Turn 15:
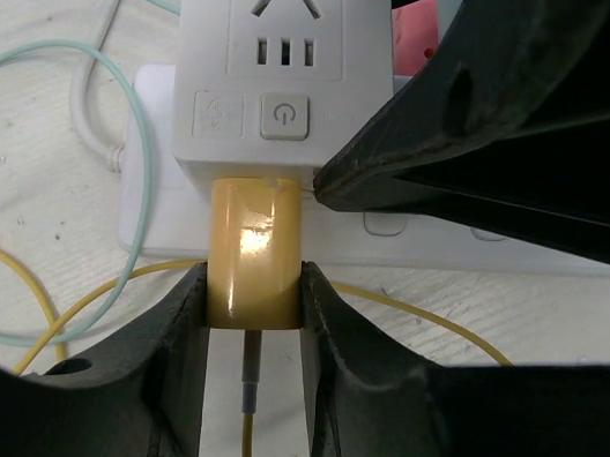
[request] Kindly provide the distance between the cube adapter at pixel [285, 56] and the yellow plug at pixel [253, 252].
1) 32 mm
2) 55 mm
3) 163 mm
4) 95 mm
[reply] 2
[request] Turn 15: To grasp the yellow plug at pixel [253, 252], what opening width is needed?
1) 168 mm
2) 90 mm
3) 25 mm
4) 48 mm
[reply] 3
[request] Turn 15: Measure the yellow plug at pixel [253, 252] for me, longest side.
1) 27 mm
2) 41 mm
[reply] 2
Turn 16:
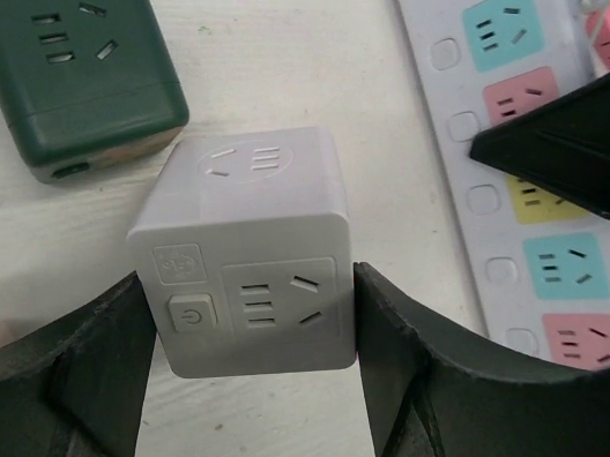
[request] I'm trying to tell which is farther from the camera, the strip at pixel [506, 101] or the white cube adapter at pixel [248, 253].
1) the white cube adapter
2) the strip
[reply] 2
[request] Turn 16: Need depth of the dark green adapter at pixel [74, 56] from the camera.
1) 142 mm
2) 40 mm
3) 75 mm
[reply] 1
